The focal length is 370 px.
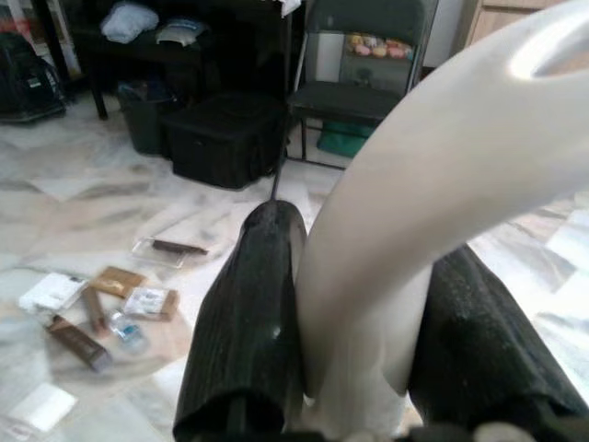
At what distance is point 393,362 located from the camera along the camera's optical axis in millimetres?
68

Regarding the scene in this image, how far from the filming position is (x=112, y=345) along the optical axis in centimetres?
89.6

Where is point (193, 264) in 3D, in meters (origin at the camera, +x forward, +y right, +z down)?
(1.142, -0.311, 0.156)

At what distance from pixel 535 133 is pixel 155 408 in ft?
3.024

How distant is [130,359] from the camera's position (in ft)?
2.885

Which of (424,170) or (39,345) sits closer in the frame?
(424,170)

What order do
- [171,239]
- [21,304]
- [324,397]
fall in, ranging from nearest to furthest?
1. [324,397]
2. [21,304]
3. [171,239]

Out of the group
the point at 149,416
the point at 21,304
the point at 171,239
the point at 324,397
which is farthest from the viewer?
the point at 171,239

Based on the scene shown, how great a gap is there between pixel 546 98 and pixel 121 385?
97.3 centimetres

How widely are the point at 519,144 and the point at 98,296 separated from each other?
1129 millimetres

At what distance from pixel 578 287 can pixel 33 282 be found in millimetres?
1639

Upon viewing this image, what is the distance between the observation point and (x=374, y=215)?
0.268 ft

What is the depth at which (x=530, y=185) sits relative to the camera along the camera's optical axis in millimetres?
71

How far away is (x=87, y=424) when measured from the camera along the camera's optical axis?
76.9 cm

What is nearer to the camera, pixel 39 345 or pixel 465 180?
pixel 465 180

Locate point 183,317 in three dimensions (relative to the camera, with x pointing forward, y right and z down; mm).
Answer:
(984, -295, 275)

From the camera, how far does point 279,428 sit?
0.067 metres

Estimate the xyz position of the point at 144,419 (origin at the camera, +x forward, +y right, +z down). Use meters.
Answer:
(0.781, -0.320, 0.439)

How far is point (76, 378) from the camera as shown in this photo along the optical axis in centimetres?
83.7

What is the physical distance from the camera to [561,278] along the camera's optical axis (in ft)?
3.817

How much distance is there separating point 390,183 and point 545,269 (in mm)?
1386
